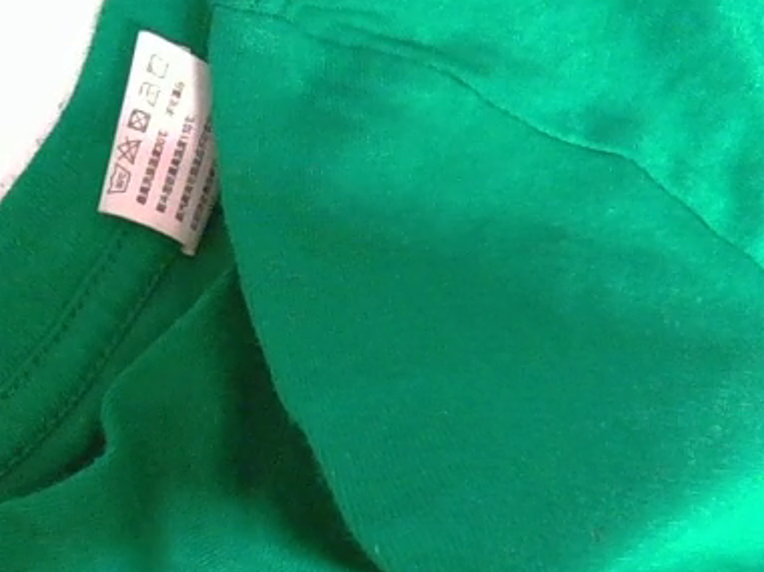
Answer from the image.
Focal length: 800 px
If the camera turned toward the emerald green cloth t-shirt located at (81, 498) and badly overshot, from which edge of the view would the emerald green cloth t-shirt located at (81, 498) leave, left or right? right
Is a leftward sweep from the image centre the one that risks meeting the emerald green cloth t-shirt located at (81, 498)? yes
